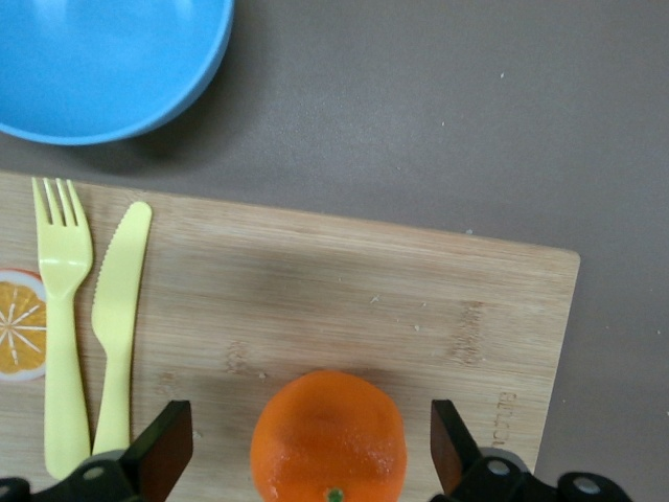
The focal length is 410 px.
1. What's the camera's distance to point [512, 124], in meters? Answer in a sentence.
I'd estimate 0.224 meters.
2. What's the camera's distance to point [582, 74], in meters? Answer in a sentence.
I'd estimate 0.223 meters.
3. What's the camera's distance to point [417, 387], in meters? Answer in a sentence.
I'd estimate 0.224 meters.
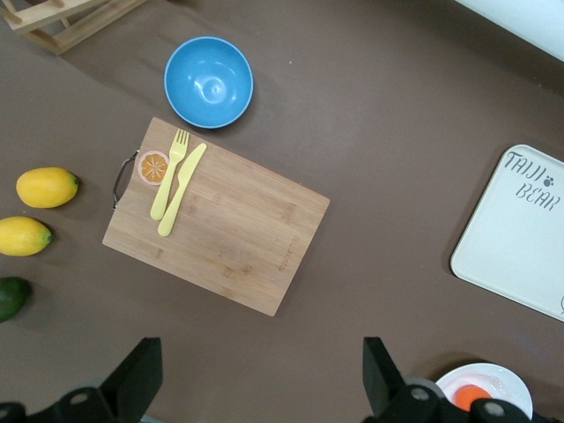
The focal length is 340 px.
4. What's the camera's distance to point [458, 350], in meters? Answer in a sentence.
I'd estimate 0.664 meters.
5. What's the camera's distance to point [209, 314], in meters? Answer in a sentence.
I'd estimate 0.625 meters.
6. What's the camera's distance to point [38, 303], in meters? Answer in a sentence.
I'd estimate 0.606 meters.
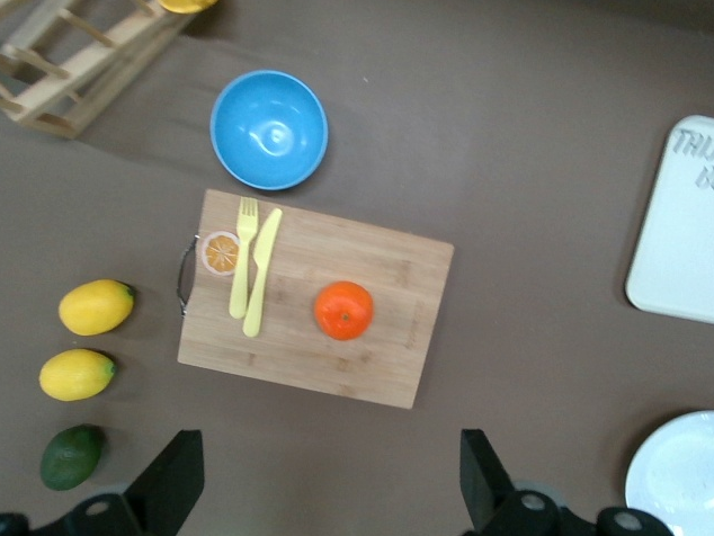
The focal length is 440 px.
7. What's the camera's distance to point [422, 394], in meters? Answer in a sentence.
I'd estimate 0.617 meters.
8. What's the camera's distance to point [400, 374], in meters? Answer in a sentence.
I'd estimate 0.599 meters.
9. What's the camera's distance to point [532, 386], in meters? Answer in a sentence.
I'd estimate 0.622 meters.
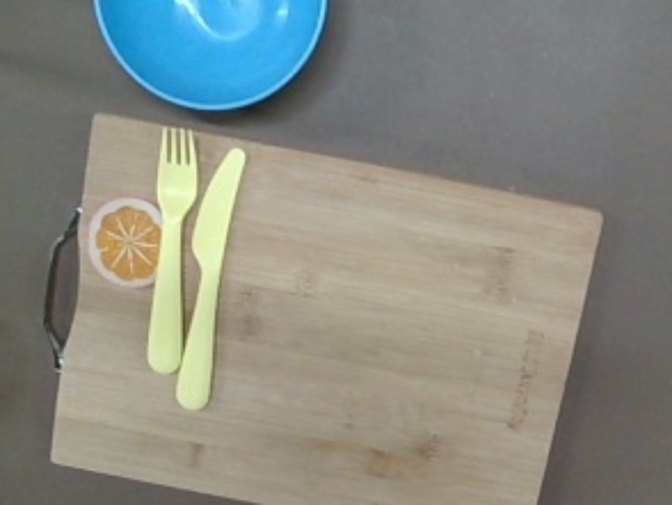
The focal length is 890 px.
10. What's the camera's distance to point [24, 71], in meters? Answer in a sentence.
I'd estimate 0.591 meters.
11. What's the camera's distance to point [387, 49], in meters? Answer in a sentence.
I'd estimate 0.567 meters.
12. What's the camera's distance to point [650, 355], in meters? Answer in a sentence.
I'd estimate 0.573 meters.
